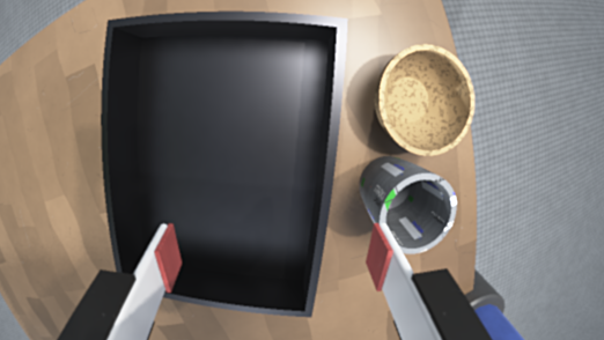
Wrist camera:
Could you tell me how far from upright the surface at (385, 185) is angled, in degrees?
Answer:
1
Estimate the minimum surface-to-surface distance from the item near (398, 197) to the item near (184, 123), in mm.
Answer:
28
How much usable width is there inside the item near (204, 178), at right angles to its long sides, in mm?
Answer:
161
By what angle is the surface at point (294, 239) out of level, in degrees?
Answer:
0
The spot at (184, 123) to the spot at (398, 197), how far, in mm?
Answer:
194
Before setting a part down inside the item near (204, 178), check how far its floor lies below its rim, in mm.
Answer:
46
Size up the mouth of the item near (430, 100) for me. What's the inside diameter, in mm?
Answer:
73
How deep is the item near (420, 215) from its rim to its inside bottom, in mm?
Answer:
67
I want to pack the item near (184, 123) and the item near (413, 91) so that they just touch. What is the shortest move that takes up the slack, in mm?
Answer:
27
